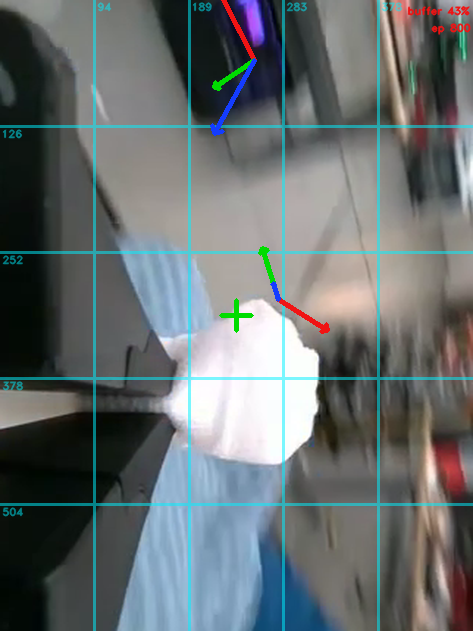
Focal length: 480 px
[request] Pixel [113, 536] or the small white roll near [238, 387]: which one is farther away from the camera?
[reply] small white roll near [238, 387]
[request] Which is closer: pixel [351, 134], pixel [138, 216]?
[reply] pixel [138, 216]
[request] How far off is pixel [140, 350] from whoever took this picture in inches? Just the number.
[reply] 3.0
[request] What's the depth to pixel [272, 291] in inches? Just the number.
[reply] 104.0
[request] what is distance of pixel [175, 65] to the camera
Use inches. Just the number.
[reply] 82.2
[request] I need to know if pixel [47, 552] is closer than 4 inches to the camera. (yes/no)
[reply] yes
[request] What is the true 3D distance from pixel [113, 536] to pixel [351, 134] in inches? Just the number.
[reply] 100.5
